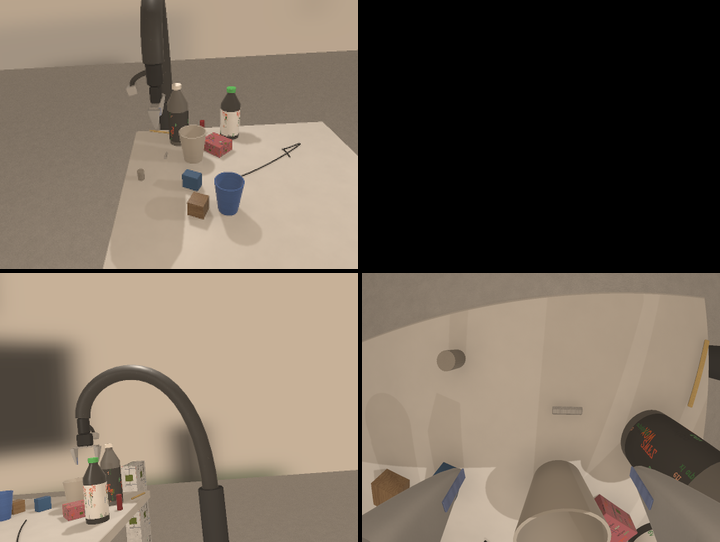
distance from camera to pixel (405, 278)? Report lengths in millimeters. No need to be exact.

930 millimeters

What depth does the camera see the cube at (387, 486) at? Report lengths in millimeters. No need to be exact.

236 millimeters

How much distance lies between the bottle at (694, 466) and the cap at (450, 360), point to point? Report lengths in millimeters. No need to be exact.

218 millimeters

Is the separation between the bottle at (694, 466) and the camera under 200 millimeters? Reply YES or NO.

YES

